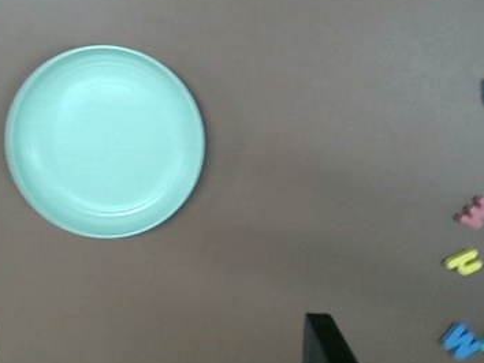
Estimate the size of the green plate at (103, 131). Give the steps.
Actual span ≈ 20.1 cm
Opposite edges: (6, 141), (204, 141)
Span in the image = 204 - 6 = 198 px
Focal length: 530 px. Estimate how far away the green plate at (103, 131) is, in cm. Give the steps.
Distance = focal length * actual span / span in the image = 530 * 20.1 / 198 = 53.8 cm
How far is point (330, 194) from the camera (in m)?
0.573
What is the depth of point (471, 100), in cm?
55.9
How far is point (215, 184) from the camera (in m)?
0.570
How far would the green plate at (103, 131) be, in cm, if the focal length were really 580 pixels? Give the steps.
Distance = focal length * actual span / span in the image = 580 * 20.1 / 198 = 58.9 cm
